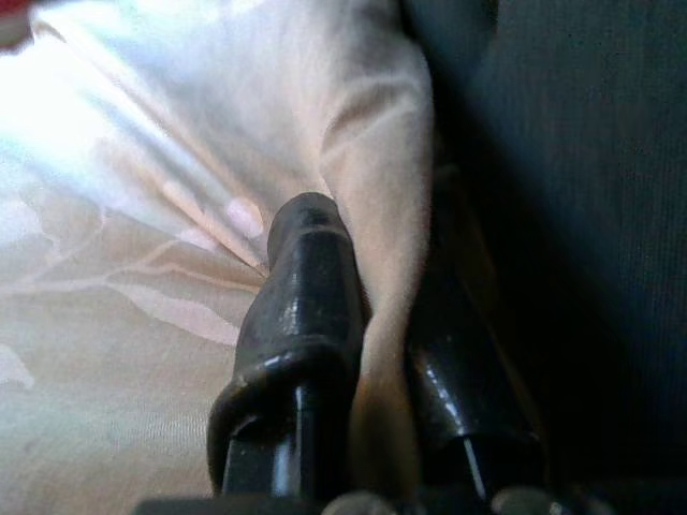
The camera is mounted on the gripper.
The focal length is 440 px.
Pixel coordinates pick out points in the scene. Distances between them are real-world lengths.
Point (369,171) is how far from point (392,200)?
0.9 cm
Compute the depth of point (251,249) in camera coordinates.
8.5 cm
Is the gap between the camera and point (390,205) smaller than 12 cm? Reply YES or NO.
YES
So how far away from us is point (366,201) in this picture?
7.0 cm
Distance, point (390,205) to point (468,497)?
4.5 cm
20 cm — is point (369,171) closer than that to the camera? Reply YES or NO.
YES
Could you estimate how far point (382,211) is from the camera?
6.7 cm
